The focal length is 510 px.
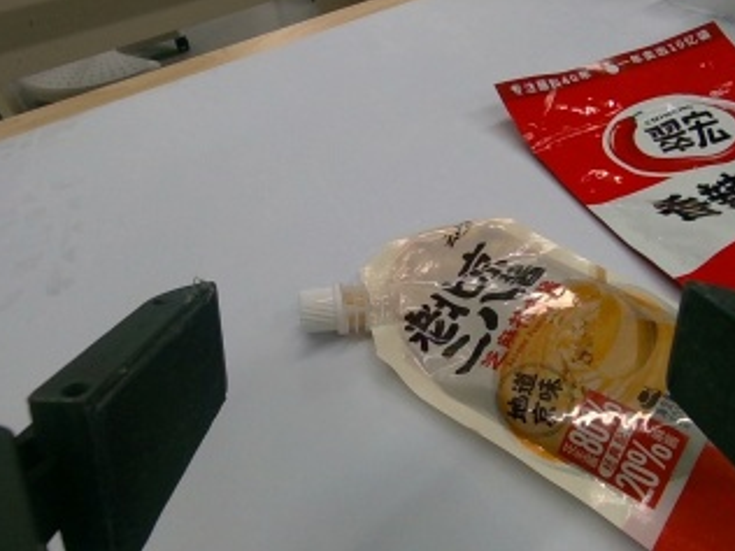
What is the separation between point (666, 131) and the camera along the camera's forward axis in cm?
26.9

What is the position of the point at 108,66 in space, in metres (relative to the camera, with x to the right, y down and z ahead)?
(-0.828, -0.670, 1.642)

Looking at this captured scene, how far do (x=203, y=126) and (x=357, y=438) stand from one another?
0.25 metres

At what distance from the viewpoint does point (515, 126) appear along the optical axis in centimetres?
30.0

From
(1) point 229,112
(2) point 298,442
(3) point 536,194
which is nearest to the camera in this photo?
(2) point 298,442

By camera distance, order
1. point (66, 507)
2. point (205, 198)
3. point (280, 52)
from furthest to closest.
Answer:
point (280, 52), point (205, 198), point (66, 507)

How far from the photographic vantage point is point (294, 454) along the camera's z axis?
0.17 m

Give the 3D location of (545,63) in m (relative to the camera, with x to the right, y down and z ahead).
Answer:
(0.127, -0.151, 0.354)

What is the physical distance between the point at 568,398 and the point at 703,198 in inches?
5.57

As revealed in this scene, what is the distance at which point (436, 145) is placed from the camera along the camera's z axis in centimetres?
29.5

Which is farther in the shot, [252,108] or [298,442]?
[252,108]

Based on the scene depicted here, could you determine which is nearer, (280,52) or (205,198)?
(205,198)

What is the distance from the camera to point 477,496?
0.512 ft

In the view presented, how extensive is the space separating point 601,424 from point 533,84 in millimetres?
218

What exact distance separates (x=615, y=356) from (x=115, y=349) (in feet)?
0.48

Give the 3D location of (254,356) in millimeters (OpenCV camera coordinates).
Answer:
(-45, 33, 205)

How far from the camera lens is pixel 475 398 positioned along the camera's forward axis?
0.568ft

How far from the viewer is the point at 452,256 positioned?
219 millimetres

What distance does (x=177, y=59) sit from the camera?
1.96m

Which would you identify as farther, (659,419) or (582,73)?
(582,73)

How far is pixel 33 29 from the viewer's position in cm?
116.3

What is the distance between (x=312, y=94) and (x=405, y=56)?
0.275 ft

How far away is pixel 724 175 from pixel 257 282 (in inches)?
9.14
